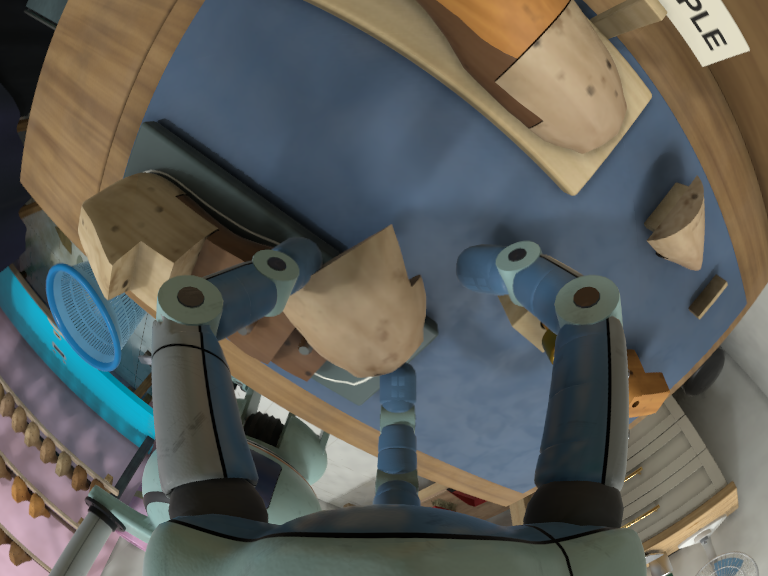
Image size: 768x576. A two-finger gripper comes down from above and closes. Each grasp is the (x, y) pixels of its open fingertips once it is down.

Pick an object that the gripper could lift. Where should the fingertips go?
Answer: [[680, 323], [727, 268]]

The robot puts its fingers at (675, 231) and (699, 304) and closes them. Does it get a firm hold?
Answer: No

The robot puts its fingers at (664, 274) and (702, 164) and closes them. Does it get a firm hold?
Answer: Yes

